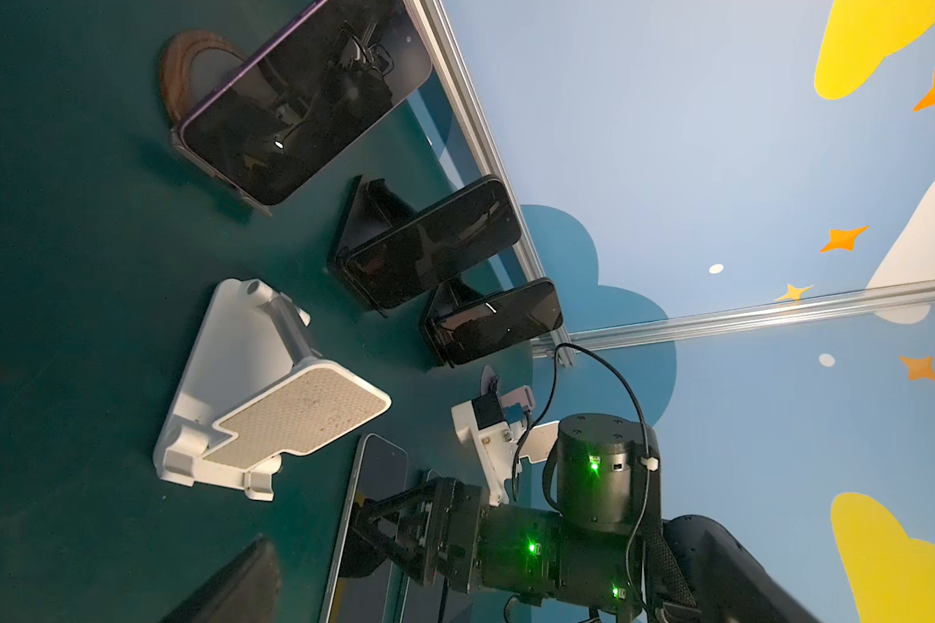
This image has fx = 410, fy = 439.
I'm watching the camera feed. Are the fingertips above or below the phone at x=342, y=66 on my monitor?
Below.
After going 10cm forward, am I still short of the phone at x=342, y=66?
Yep.
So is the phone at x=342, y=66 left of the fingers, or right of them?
left
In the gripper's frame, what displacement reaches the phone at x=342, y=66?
8.2cm left, 9.2cm up, 19.8cm forward.
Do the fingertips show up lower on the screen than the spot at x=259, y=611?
Nope.
